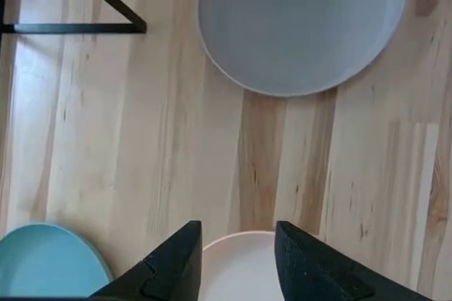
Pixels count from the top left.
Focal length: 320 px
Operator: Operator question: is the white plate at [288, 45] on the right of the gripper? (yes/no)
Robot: yes
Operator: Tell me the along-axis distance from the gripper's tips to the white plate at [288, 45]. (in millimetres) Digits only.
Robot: 242
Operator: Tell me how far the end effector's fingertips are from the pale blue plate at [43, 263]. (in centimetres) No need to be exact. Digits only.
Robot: 36
